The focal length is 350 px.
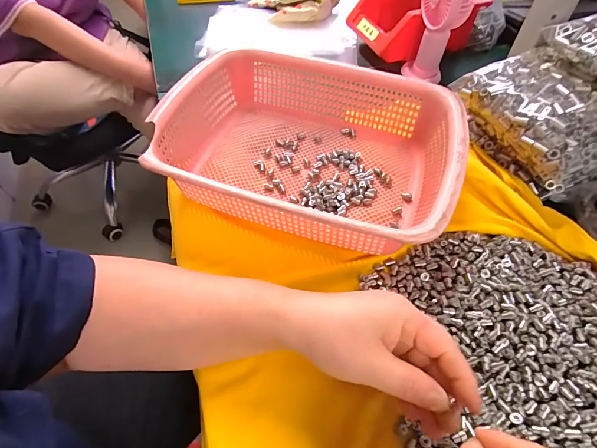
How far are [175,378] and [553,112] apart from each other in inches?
19.93

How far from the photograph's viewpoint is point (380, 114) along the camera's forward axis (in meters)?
0.42

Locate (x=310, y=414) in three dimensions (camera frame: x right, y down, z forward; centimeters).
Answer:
(0.9, 14.3, 26.4)

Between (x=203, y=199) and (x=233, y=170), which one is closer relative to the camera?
(x=203, y=199)

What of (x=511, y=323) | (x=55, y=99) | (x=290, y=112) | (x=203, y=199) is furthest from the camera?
(x=55, y=99)

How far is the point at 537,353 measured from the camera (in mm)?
276

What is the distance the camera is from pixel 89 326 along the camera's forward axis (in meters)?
0.25

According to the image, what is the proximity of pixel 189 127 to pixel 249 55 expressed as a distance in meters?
0.12

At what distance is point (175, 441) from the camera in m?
0.43

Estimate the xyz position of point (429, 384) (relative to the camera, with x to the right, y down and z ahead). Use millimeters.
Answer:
(79, 97, 213)

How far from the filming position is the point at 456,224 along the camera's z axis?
0.36m

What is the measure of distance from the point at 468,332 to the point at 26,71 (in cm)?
90.3

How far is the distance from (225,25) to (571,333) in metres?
0.69

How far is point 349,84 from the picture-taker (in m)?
0.41

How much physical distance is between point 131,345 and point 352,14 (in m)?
0.58

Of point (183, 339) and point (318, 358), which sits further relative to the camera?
point (183, 339)

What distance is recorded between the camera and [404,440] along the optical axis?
255mm

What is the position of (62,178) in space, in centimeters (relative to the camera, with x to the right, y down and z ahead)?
(-86.2, -16.7, 128.8)

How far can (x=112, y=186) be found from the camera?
136.8 cm

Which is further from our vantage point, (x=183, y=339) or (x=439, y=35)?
(x=439, y=35)

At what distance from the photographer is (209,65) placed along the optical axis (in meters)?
0.40

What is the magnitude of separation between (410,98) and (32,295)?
389 mm

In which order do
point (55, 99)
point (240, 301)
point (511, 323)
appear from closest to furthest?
point (240, 301) < point (511, 323) < point (55, 99)
